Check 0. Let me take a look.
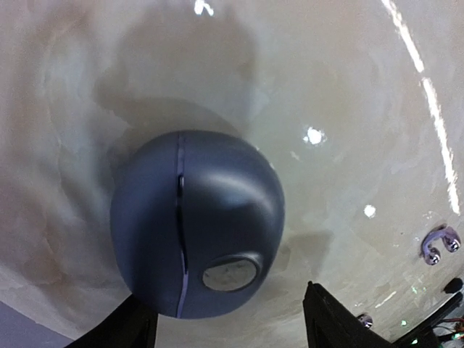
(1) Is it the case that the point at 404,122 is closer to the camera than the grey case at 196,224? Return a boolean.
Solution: False
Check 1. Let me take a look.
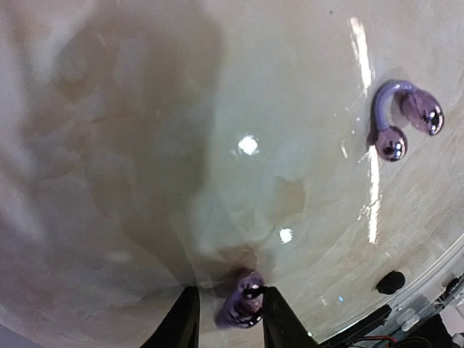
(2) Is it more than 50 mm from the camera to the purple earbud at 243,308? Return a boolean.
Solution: True
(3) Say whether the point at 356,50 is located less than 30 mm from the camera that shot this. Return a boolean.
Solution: False
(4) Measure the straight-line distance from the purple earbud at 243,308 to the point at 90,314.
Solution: The distance is about 73 mm.
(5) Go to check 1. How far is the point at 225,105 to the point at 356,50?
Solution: The distance is about 43 mm.
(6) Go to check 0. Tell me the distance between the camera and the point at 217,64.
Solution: Looks like 62 mm.
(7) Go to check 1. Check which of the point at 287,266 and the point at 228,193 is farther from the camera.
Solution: The point at 287,266, I'd say.
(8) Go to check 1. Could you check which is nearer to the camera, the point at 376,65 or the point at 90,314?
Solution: The point at 376,65 is closer to the camera.
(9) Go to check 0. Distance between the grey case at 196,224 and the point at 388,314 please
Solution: Straight line: 233 mm.
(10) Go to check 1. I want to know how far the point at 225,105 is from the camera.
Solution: It's about 60 mm away.
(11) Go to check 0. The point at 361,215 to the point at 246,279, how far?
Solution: I'd say 64 mm.
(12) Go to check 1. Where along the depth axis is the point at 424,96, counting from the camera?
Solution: That's 63 mm.
